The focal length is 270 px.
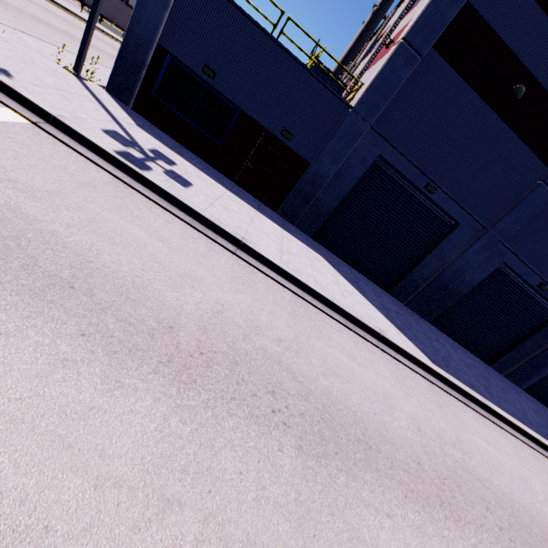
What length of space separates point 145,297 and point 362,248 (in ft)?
36.8

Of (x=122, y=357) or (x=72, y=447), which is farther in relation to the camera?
(x=122, y=357)

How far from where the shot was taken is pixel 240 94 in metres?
10.4

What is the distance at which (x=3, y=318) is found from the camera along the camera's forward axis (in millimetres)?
2674

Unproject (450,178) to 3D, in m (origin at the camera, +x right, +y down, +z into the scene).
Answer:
(7.37, -3.98, 11.41)

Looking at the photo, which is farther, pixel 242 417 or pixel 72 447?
pixel 242 417

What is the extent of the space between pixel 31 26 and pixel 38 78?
28.7 ft

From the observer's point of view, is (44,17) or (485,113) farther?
(44,17)

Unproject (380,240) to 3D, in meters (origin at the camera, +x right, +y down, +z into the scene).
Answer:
(5.07, -1.61, 13.04)

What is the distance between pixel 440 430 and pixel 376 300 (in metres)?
5.29

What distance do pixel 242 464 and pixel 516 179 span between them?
14595mm

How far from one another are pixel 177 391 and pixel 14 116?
262 inches

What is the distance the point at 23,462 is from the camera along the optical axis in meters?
2.02

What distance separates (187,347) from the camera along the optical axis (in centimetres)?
378

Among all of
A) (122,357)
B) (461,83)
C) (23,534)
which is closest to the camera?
(23,534)

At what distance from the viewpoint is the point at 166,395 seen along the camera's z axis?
3076 millimetres

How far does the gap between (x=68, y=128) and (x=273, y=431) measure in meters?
7.54

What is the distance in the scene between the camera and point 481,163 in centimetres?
1113

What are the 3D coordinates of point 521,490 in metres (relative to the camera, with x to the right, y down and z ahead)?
(6.03, 5.26, 6.67)

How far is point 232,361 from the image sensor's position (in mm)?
4078

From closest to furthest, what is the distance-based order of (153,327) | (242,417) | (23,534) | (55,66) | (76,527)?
(23,534), (76,527), (242,417), (153,327), (55,66)

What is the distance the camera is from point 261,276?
6.91 m

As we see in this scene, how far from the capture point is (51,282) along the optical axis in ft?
10.8
